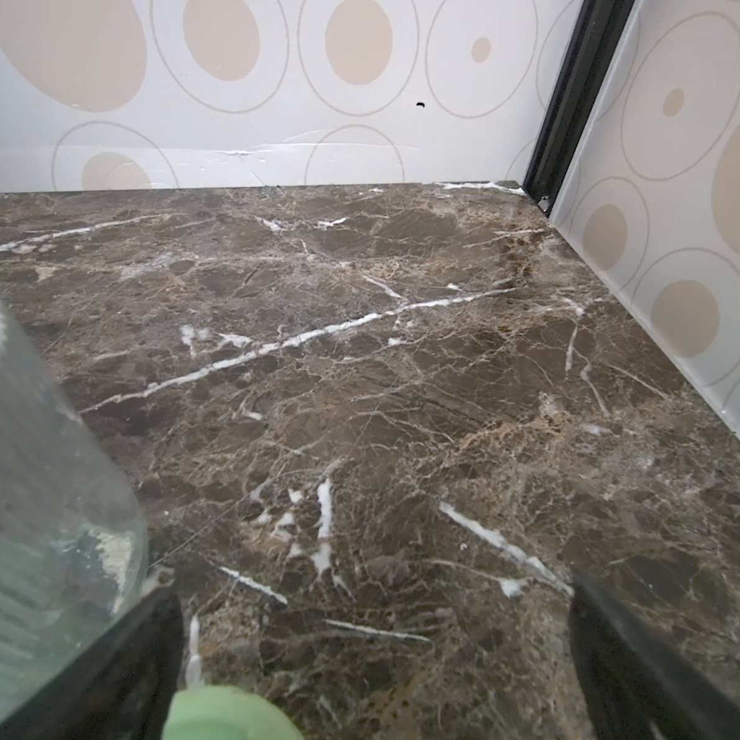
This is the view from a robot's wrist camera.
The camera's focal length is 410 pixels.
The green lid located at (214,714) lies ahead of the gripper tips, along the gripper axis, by 0.8 centimeters.
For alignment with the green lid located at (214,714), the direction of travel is left.
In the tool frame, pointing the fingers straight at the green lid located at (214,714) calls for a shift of 5.1 centimeters left and 6.0 centimeters down.
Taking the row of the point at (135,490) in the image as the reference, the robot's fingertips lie below it.
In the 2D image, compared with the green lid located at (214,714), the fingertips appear higher.
